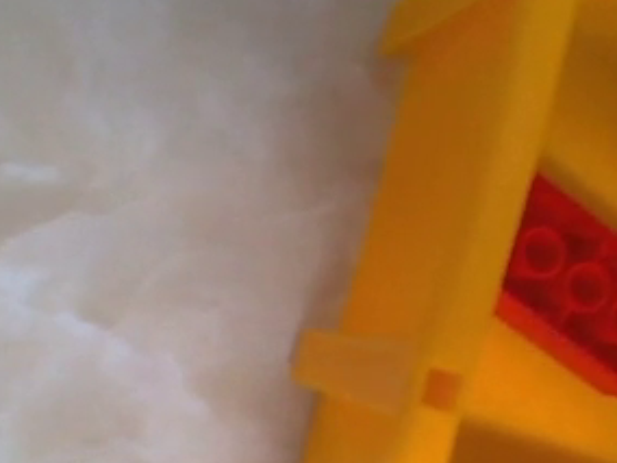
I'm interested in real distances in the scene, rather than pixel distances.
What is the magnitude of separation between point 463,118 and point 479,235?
0.04 meters

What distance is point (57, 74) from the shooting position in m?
0.21

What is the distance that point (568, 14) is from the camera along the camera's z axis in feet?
0.55

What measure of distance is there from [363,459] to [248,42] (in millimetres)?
112

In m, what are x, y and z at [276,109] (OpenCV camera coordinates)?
(-0.009, -0.032, 0.229)

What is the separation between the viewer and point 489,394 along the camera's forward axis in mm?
240

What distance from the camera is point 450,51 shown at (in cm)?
20.5

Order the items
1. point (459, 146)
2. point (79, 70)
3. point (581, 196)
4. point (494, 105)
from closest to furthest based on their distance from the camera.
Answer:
point (494, 105)
point (459, 146)
point (79, 70)
point (581, 196)

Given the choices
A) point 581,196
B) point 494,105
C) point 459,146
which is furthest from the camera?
point 581,196

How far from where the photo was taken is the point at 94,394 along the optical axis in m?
0.21

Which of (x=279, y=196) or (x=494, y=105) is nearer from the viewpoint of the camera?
(x=494, y=105)

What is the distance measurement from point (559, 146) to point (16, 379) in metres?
0.16

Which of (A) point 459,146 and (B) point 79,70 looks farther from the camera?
(B) point 79,70

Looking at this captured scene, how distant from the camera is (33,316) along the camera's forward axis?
8.04 inches

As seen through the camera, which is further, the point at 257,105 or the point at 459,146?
the point at 257,105

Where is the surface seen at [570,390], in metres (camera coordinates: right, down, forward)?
(0.075, 0.046, 0.249)

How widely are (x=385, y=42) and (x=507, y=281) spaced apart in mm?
71

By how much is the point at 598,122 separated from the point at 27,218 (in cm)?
16.4

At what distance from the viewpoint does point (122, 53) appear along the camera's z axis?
0.22 metres

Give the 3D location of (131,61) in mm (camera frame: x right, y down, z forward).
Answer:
(-45, -43, 217)

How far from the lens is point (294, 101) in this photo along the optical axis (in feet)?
0.76

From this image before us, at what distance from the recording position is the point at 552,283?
9.00 inches

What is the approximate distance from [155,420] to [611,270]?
126mm
